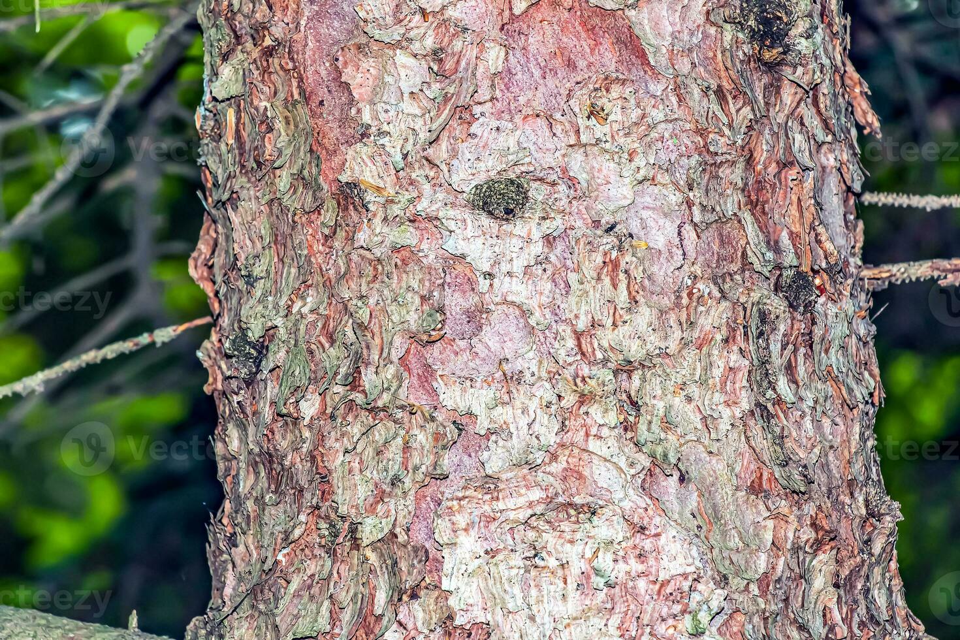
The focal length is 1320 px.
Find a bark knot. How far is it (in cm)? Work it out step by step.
Position in the image: (500, 196)
Opposite edges: (467, 200), (529, 194)
Size in pixels = sqrt((529 - 467)**2 + (200 - 194)**2) = 62 px
Physical size ~ 2.7 cm
Distance = focal length * physical size / size in pixels = 1320 * 2.7 / 62 = 57.5 cm
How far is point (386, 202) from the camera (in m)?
0.58
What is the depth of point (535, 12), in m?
0.57
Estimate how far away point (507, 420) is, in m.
0.58
